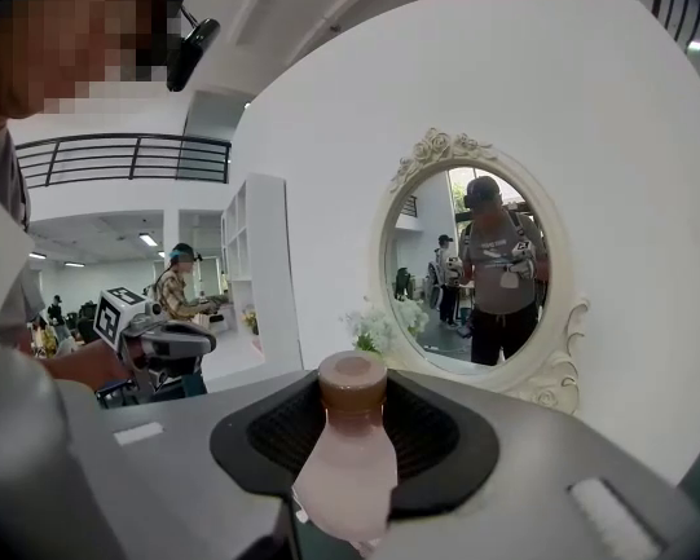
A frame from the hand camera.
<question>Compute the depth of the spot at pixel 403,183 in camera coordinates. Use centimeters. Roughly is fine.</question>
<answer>Its depth is about 52 cm.</answer>
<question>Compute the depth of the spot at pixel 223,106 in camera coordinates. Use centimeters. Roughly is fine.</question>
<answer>Its depth is about 260 cm.</answer>
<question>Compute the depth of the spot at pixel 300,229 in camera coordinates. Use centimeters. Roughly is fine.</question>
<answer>Its depth is about 106 cm.</answer>
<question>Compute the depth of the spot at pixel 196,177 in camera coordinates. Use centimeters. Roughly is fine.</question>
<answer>Its depth is about 244 cm.</answer>
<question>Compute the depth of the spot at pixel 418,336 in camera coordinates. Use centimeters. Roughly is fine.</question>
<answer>Its depth is about 59 cm.</answer>
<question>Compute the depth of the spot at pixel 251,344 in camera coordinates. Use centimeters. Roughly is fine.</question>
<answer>Its depth is about 141 cm.</answer>
